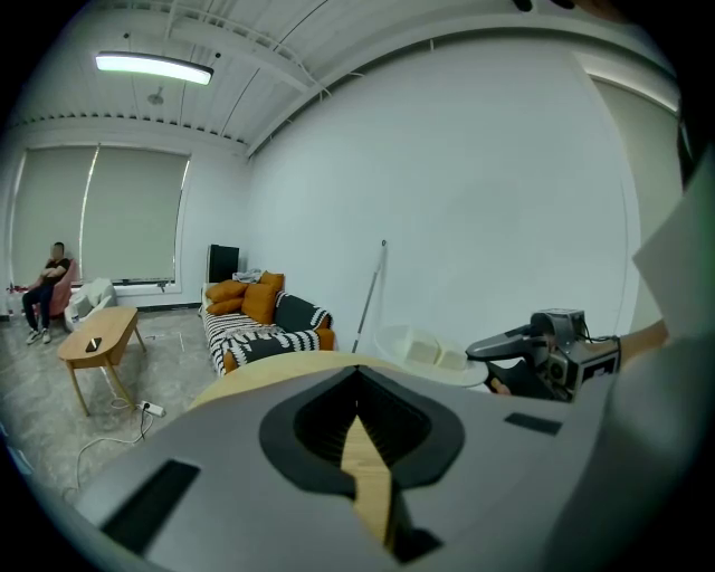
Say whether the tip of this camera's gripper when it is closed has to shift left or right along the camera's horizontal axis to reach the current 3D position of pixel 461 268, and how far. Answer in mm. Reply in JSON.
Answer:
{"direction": "right", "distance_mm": 448}

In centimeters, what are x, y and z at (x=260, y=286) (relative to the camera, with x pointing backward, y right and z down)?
(-146.6, -90.5, 1.5)

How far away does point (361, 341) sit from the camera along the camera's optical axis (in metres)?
1.003

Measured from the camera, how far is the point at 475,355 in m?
0.184

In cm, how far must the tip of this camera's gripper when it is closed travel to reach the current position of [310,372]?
39.7

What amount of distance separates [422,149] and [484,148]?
312 millimetres

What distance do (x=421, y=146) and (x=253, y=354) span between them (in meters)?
1.357

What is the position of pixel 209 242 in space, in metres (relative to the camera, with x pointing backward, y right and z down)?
(-2.164, -2.371, -0.678)

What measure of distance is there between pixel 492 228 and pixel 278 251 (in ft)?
5.625

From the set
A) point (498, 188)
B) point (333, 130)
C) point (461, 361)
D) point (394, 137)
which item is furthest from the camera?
point (333, 130)

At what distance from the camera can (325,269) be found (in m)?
1.181

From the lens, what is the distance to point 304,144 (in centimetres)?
135.6

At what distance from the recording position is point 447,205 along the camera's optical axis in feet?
2.225

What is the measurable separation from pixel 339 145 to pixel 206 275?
261.1 centimetres

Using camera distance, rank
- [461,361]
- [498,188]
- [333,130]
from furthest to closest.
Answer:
1. [333,130]
2. [498,188]
3. [461,361]

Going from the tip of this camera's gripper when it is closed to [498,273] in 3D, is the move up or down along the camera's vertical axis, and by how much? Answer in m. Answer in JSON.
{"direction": "up", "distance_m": 0.102}

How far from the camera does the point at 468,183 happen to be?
1.998 ft

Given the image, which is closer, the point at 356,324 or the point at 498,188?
the point at 498,188

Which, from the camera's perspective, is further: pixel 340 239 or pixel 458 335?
pixel 340 239

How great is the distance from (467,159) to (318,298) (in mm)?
1239

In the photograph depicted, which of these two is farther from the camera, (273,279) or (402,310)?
(273,279)

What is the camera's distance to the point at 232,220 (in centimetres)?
234.6

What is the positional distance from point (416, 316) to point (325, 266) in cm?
70.4

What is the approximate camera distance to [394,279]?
2.811ft

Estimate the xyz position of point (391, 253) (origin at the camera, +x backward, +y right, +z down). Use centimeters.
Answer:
(-86.4, 18.2, -16.8)

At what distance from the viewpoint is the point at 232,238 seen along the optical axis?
240.9 cm

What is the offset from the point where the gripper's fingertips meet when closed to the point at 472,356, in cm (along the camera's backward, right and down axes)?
(-7.7, 14.4, 4.2)
